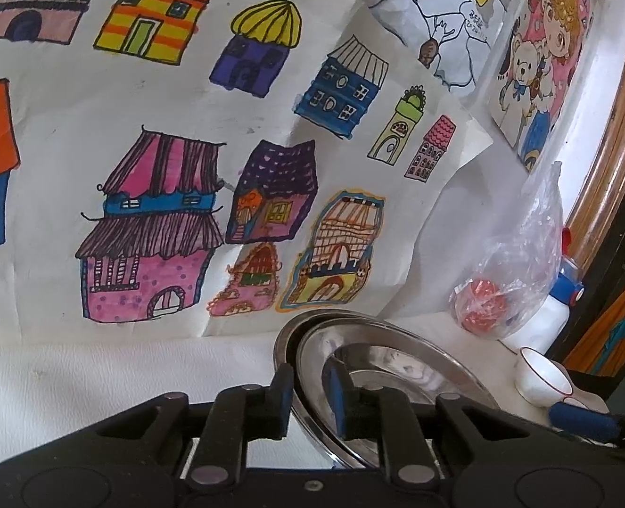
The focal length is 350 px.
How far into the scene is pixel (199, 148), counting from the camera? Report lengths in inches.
6.3 in
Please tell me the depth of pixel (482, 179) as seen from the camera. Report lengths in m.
0.356 m
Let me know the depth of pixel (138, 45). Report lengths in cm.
11.6 cm
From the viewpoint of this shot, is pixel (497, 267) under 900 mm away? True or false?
true
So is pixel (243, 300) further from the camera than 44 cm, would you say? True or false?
false
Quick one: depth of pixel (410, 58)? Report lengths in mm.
208 mm
